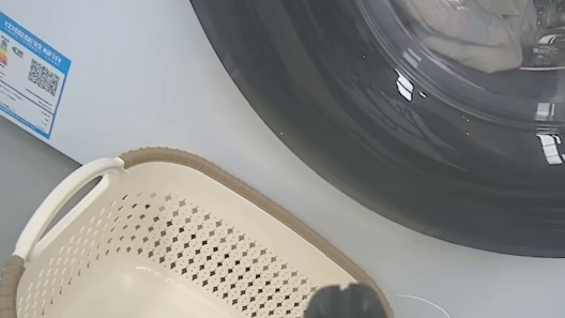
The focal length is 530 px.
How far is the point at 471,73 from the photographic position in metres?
0.377

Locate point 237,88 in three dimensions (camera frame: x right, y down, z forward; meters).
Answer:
(-0.032, -0.052, 0.405)

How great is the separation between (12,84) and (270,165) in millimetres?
225

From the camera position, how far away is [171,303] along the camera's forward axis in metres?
0.498

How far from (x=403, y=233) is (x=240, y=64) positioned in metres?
0.205

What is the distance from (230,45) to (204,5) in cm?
2.8

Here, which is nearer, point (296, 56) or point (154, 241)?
point (296, 56)

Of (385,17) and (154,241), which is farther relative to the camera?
(154,241)

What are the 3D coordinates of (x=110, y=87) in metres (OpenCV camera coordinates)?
(-0.133, -0.055, 0.441)

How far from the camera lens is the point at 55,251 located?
375 millimetres

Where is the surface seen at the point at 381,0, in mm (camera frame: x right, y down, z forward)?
(68, -106, 356)

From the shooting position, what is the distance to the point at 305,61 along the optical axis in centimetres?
34.4

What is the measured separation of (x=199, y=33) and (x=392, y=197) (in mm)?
179

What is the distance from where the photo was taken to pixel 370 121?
35.1cm

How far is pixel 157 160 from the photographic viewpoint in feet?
1.391

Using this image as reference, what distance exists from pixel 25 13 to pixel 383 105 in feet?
0.908

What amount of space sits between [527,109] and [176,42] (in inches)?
10.10

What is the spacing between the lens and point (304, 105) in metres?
0.357

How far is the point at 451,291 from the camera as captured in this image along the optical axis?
47.3 cm

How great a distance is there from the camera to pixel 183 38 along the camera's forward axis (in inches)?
15.47
